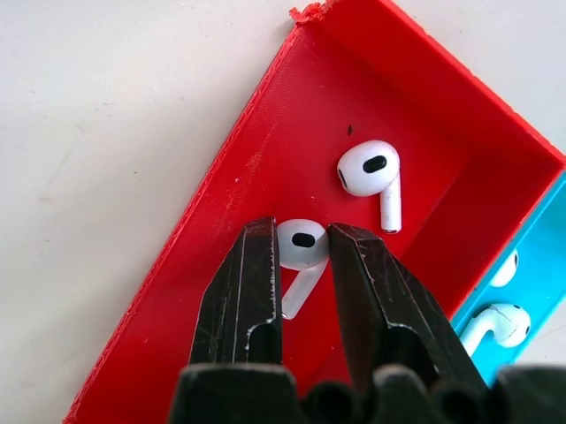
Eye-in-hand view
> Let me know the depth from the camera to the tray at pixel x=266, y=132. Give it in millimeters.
102 mm
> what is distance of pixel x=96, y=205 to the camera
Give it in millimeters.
100 mm
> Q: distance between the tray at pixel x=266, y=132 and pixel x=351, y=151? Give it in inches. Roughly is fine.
1 in
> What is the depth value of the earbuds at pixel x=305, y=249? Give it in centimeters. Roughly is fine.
10 cm
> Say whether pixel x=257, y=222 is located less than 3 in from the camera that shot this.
no
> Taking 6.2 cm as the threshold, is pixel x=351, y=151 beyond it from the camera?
yes
